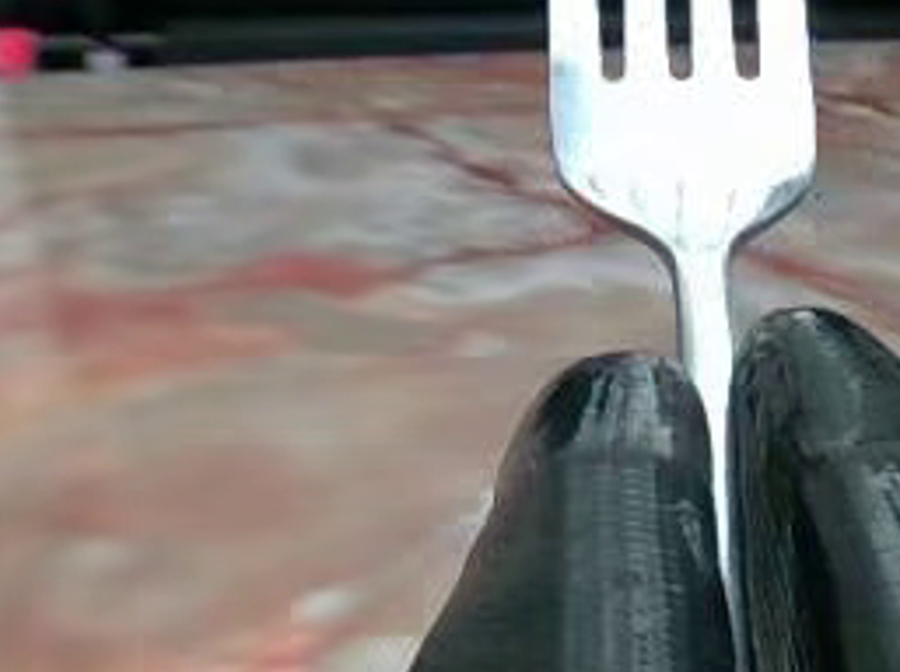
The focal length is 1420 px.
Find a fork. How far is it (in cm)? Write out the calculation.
Position in the image: (688, 159)
Edge pixels: (565, 179), (809, 166)
Span in pixels = √((809 − 565)² + (179 − 166)²) = 244 px
Real span ≈ 2.2 cm
Depth = focal length × real span ÷ span in pixels = 1420 × 2.2 ÷ 244 = 12.8 cm
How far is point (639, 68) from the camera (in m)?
0.13
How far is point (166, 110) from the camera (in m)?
0.80
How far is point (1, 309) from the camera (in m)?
0.51
